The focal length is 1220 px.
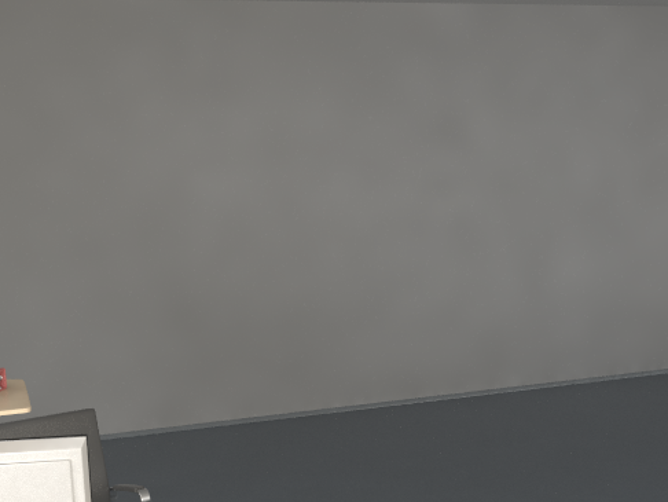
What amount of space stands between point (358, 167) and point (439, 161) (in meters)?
0.63

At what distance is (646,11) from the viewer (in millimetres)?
9510

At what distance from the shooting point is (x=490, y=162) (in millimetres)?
9298

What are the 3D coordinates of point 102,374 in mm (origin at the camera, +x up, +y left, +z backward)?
(-867, 1599, -8670)

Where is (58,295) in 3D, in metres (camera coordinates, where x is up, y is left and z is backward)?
(-0.31, 1.85, -8.52)

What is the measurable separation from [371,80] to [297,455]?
109 inches

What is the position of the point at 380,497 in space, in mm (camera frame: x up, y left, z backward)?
(-1481, -274, -7284)

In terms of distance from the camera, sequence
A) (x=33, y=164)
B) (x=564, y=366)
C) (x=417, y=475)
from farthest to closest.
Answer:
(x=564, y=366) > (x=33, y=164) > (x=417, y=475)

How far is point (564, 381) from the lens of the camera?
31.9 ft

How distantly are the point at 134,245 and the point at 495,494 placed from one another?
10.2ft

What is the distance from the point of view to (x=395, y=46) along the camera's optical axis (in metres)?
8.97

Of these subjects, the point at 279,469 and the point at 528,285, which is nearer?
the point at 279,469

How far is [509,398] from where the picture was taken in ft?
30.8

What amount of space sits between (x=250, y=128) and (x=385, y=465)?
257cm

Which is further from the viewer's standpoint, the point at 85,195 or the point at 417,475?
the point at 85,195

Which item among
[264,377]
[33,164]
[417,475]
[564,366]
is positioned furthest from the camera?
[564,366]

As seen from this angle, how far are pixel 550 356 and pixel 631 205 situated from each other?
1.39 metres

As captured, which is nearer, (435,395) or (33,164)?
(33,164)

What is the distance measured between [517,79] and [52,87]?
11.0 ft

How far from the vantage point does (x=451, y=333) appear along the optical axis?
940cm

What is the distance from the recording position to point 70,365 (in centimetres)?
861

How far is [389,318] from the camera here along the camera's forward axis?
9.23 meters

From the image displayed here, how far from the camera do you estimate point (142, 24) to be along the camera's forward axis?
8.45 m
